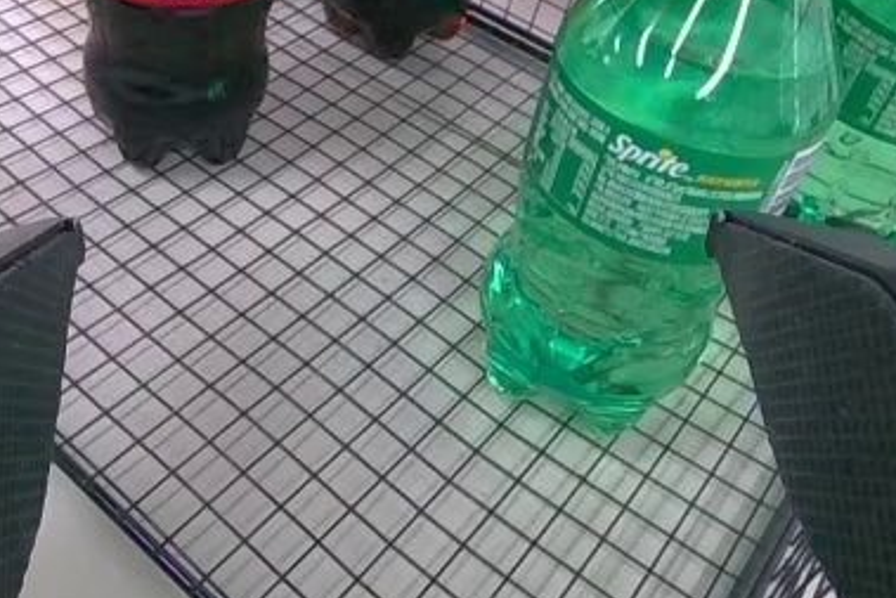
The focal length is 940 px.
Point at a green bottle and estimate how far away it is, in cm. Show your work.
Location: (686, 107)
Edge pixels: (554, 54), (813, 151)
Size in pixels = sqrt((813 - 554)**2 + (151 - 54)**2) = 277 px
Actual size ~ 5.8 cm
Depth = focal length * actual size / size in pixels = 940 * 5.8 / 277 = 19.7 cm
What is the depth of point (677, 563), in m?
0.238
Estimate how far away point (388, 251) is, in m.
0.312
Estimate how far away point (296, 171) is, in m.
0.337
